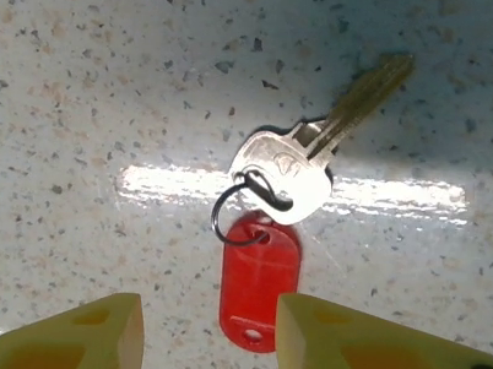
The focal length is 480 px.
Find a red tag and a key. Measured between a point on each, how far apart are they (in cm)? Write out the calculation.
Red tag: pixel (259, 283), depth: about 13.7 cm
Key: pixel (296, 166), depth: about 12.1 cm
Offset in the image plane: about 3.5 cm
Depth offset = 13.7 - 12.1 = 1.6 cm
Distance = sqrt(offset in the image plane^2 + depth offset^2) = sqrt(3.5^2 + 1.6^2) = 3.8 cm
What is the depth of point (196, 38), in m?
0.117
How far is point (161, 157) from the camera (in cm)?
13.5
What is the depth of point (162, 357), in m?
0.168
